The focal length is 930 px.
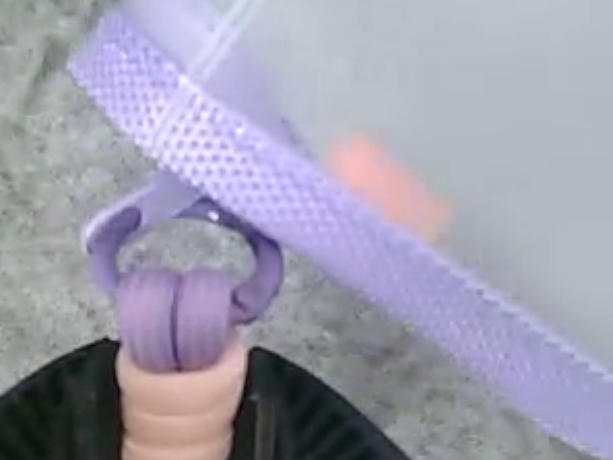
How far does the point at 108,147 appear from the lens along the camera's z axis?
18.5cm

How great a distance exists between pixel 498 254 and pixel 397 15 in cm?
5.7

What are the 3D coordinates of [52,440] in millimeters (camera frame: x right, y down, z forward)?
(-30, 25, 109)

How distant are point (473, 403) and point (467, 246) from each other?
0.04 m

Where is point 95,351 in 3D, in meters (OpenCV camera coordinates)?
(-0.029, 0.017, 0.126)

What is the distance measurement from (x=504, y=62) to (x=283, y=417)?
97mm

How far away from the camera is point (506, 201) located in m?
0.20

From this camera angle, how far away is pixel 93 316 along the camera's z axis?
201 millimetres

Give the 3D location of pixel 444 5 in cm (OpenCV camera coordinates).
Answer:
(2.6, -4.3, 17.9)

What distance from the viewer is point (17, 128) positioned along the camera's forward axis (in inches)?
7.13

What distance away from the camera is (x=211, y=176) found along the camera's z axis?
11.4 cm

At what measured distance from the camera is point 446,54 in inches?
7.20

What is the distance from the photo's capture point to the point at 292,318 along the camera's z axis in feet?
0.67

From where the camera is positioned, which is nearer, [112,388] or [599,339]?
[112,388]

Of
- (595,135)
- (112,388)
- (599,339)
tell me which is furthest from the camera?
(599,339)

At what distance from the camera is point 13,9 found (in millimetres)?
171

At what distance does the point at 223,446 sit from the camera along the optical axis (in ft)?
0.41

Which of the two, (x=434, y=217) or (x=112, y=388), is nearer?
(x=112, y=388)

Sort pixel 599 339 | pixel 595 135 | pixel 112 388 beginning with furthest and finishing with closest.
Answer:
pixel 599 339
pixel 595 135
pixel 112 388

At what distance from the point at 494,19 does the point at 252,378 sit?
0.305 feet

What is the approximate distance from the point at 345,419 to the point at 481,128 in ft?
0.30

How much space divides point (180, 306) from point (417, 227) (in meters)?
0.09
